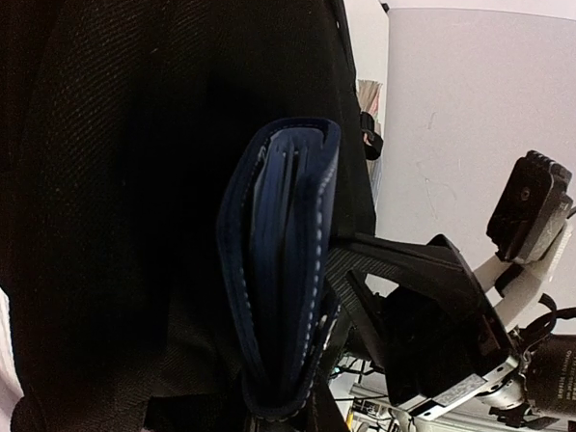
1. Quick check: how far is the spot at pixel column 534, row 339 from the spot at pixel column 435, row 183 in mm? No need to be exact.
As the crow flies, the spot at pixel column 534, row 339 to the spot at pixel column 435, row 183 is 615 millimeters.
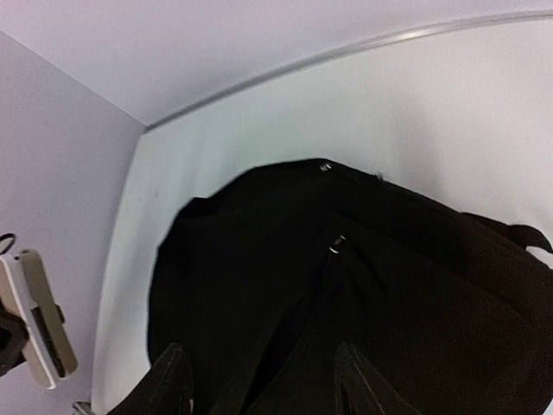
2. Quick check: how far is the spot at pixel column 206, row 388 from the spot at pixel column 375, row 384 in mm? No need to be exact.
As the crow flies, the spot at pixel column 206, row 388 to the spot at pixel column 375, row 384 is 262 millimeters.
